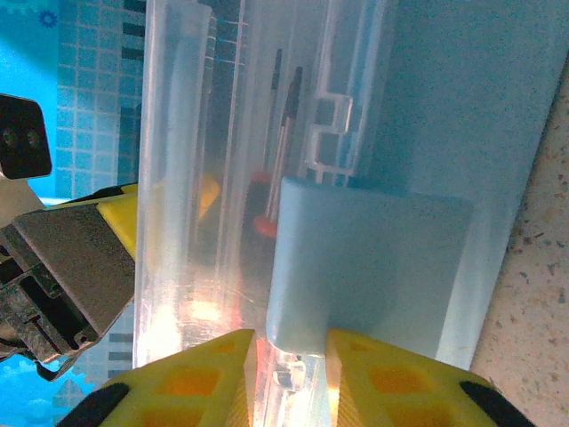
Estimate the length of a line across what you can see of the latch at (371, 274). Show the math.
True size ~ 5.0 cm
Edge pixels: (274, 263), (452, 284)
Apparent size = sqrt((452 - 274)**2 + (284 - 263)**2) = 179 px
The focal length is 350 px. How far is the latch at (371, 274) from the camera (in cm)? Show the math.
Distance = focal length * true size / apparent size = 350 * 5.0 / 179 = 9.8 cm
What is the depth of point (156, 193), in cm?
10.8
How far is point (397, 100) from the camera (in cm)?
11.0
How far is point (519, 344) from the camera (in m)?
0.12
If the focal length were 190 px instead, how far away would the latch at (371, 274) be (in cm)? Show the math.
Distance = focal length * true size / apparent size = 190 * 5.0 / 179 = 5.3 cm
